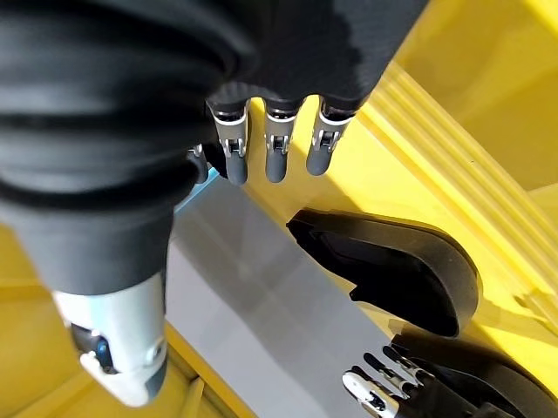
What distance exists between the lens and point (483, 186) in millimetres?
202

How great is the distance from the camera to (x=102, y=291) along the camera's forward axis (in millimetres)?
64

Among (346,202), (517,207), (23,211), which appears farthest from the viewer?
(346,202)

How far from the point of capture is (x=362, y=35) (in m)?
0.067

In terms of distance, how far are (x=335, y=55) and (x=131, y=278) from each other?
0.076 meters

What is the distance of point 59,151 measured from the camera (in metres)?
0.045

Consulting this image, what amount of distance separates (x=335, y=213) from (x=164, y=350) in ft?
1.119

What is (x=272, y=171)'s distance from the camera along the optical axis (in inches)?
6.99

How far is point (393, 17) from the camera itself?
0.208 ft

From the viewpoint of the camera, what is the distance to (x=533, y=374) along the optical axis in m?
0.329

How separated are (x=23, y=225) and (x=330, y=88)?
0.084m

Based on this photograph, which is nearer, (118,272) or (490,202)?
(118,272)

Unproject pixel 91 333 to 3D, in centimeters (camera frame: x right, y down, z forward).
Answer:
(-4.4, 2.8, 6.9)

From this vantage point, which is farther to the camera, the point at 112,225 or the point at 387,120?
the point at 387,120

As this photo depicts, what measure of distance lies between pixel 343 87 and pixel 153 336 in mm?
93

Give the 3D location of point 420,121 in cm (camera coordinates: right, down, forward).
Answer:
(11.6, -7.6, 20.7)

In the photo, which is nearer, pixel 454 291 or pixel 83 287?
pixel 83 287

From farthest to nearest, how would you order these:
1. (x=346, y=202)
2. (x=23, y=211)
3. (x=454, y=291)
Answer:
(x=346, y=202) → (x=454, y=291) → (x=23, y=211)

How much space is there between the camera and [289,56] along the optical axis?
0.229ft

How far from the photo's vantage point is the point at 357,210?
34.2 cm

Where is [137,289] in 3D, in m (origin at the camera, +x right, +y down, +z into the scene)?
(-0.032, 0.016, 0.068)

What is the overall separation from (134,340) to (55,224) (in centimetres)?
3.8

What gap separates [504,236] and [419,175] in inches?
2.86
